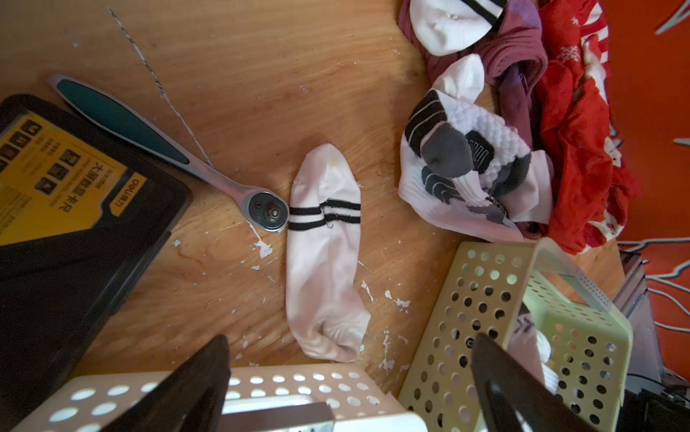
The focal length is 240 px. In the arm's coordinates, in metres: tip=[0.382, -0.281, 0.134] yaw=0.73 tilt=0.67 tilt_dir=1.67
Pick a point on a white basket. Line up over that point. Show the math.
White basket: at (94, 398)
Spot straight below the gripper: (293, 285)
Offset right in the picture ≈ -0.106 m
Offset up in the picture ≈ -0.039 m
Picture right, in the arm's axes = (cos(yaw), sin(yaw)) = (cos(0.73), sin(0.73)) = (0.745, 0.667)
Picture up, in the arm's axes = (-sin(yaw), cos(yaw)) = (-0.667, 0.745)
Move = offset right × picture right + offset up × picture up = -0.106 × (0.745, 0.667) + (-0.039) × (-0.667, 0.745) = (-0.053, -0.100) m
New position = tip + move = (0.382, -0.281) + (-0.053, -0.100) = (0.329, -0.381) m
Distance to move = √((-0.053)² + (-0.100)²) = 0.113 m
Lined up already (within 0.02 m)? 0.113 ≥ 0.02, so no
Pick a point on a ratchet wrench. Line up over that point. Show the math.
Ratchet wrench: at (262, 206)
Spot straight below the gripper: (293, 285)
Offset right in the picture ≈ -0.024 m
Offset up in the picture ≈ 0.057 m
Picture right, in the arm's axes = (cos(yaw), sin(yaw)) = (cos(0.73), sin(0.73)) = (0.745, 0.667)
Picture up, in the arm's axes = (-sin(yaw), cos(yaw)) = (-0.667, 0.745)
Move = offset right × picture right + offset up × picture up = -0.024 × (0.745, 0.667) + 0.057 × (-0.667, 0.745) = (-0.056, 0.026) m
New position = tip + move = (0.382, -0.281) + (-0.056, 0.026) = (0.326, -0.255) m
Distance to move = √((-0.056)² + 0.026²) = 0.062 m
Lined up already (within 0.02 m)? 0.062 ≥ 0.02, so no
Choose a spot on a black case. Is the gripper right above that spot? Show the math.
Black case: at (68, 276)
Spot straight below the gripper: (293, 285)
Offset right in the picture ≈ -0.119 m
Offset up in the picture ≈ 0.020 m
Picture right, in the arm's axes = (cos(yaw), sin(yaw)) = (cos(0.73), sin(0.73)) = (0.745, 0.667)
Picture up, in the arm's axes = (-sin(yaw), cos(yaw)) = (-0.667, 0.745)
Move = offset right × picture right + offset up × picture up = -0.119 × (0.745, 0.667) + 0.020 × (-0.667, 0.745) = (-0.102, -0.064) m
New position = tip + move = (0.382, -0.281) + (-0.102, -0.064) = (0.280, -0.345) m
Distance to move = √((-0.102)² + (-0.064)²) = 0.120 m
Lined up (within 0.02 m)? 0.120 ≥ 0.02, so no
